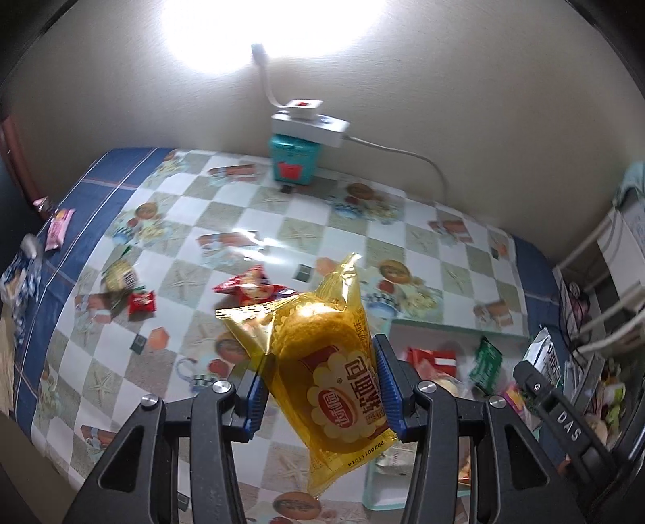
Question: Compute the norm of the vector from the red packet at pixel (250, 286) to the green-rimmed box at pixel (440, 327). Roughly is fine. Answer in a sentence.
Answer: The actual distance between the red packet at pixel (250, 286) and the green-rimmed box at pixel (440, 327) is close to 240 millimetres.

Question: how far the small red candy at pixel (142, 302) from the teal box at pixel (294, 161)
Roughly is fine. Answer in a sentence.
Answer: Taking depth into account, the small red candy at pixel (142, 302) and the teal box at pixel (294, 161) are 314 millimetres apart.

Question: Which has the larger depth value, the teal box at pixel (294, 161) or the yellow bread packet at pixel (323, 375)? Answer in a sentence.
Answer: Between the teal box at pixel (294, 161) and the yellow bread packet at pixel (323, 375), the more distant from the lens is the teal box.

